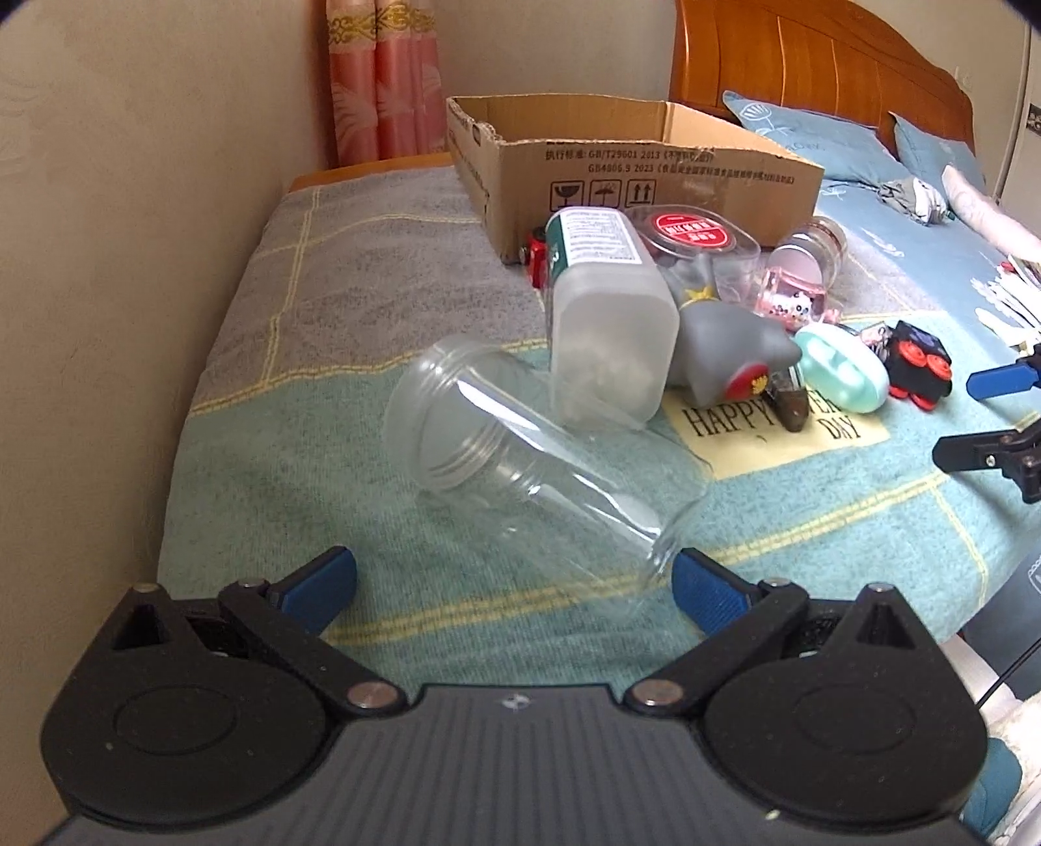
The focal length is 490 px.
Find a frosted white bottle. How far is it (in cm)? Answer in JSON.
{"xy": [604, 312], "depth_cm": 15.3}
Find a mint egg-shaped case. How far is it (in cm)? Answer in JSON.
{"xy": [839, 364], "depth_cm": 19.8}
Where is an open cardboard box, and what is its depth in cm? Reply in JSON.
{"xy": [624, 163], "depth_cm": 24.2}
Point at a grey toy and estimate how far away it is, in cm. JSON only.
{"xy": [728, 344], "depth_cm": 17.4}
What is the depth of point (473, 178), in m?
0.307
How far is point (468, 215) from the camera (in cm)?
32.6
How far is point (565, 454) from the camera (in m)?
0.140
